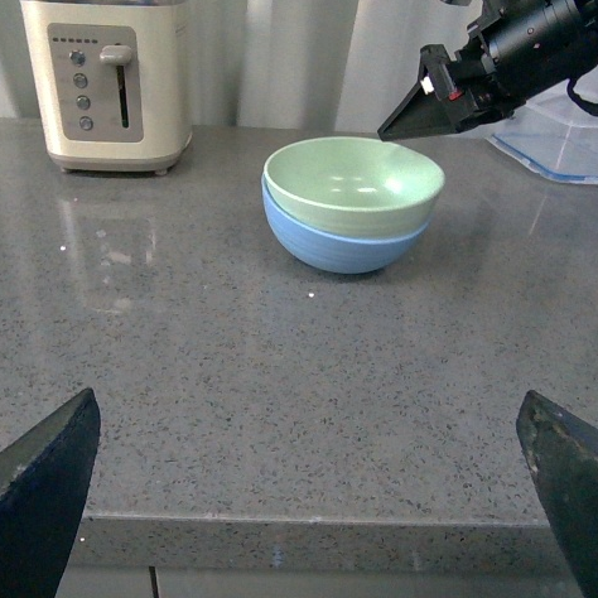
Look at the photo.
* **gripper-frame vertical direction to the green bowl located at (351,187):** down
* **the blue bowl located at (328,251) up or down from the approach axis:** down
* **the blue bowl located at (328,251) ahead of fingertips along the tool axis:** 26.4 cm
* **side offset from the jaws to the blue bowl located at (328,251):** 4.4 cm to the right
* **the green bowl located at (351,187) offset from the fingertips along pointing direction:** 36.9 cm
